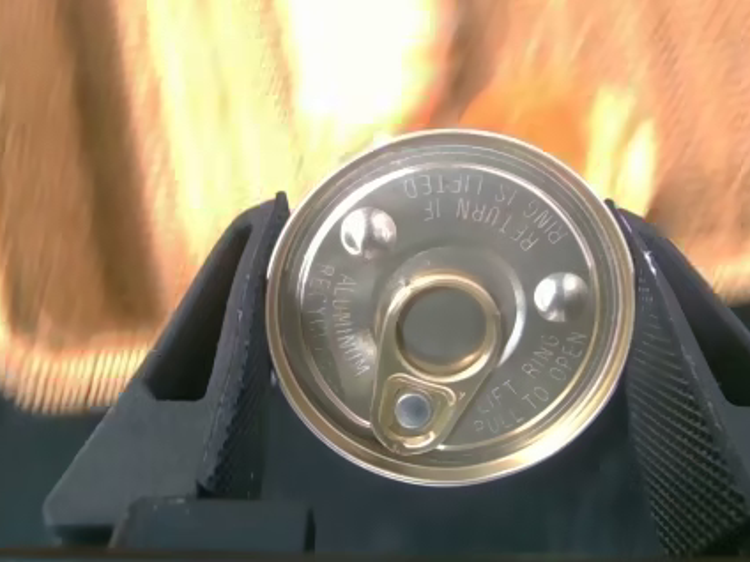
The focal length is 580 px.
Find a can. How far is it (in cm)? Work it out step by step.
Position in the image: (450, 306)
Opposite edges: (450, 129), (450, 485)
Apparent span = 485 − 129 = 356 px
Physical span ≈ 7.1 cm
Distance = focal length × physical span ÷ apparent span = 580 × 7.1 ÷ 356 = 11.6 cm
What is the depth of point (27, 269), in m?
0.204
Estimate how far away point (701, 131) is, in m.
0.249
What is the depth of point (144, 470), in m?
0.076
